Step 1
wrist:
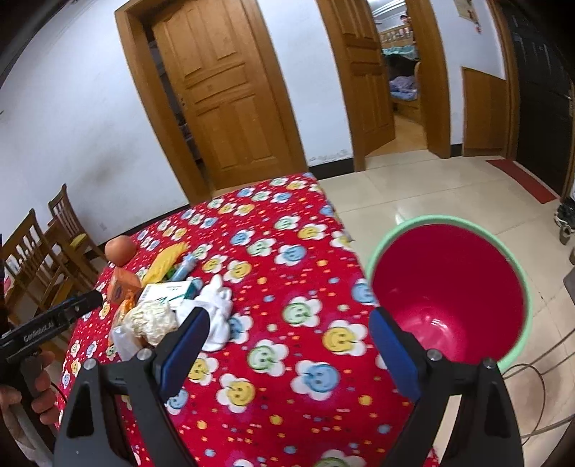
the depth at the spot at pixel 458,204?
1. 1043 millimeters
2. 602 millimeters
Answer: 1. 1043 millimeters
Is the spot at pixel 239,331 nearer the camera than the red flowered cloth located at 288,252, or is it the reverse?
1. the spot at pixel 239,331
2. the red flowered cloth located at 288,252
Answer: 1. the spot at pixel 239,331
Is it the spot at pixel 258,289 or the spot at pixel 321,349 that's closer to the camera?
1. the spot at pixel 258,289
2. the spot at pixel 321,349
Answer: 2. the spot at pixel 321,349
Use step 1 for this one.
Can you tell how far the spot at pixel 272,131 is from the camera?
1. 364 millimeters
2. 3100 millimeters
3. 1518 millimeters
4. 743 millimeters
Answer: 3. 1518 millimeters
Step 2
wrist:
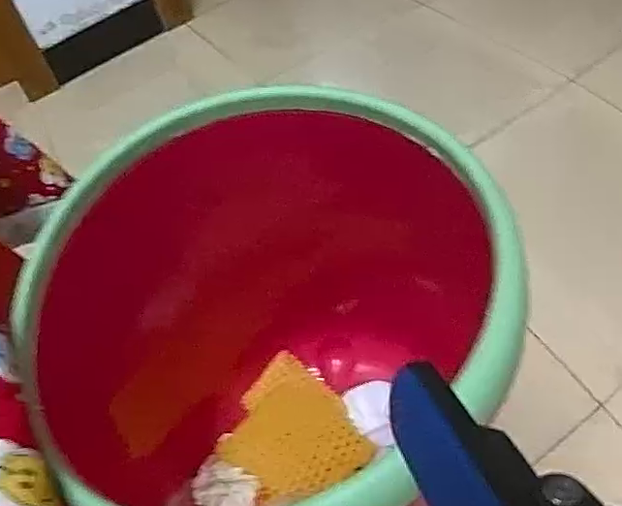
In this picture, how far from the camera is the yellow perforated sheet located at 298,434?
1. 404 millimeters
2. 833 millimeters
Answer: 1. 404 millimeters
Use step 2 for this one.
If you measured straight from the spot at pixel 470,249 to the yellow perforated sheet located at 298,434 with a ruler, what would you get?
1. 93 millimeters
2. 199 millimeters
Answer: 2. 199 millimeters
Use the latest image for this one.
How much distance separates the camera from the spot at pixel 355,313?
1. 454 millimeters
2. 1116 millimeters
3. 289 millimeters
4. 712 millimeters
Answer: 1. 454 millimeters
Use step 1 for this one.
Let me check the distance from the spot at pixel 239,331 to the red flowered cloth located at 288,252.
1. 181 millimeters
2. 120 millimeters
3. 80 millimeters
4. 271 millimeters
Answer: 2. 120 millimeters
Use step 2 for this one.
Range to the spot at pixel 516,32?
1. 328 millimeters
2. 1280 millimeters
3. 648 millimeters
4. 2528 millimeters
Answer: 2. 1280 millimeters
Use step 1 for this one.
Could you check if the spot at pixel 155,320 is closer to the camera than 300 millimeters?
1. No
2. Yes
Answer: 2. Yes
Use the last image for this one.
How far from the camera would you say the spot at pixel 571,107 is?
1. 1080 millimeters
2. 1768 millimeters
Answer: 1. 1080 millimeters
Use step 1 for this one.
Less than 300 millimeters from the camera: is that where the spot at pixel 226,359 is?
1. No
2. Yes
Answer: 2. Yes
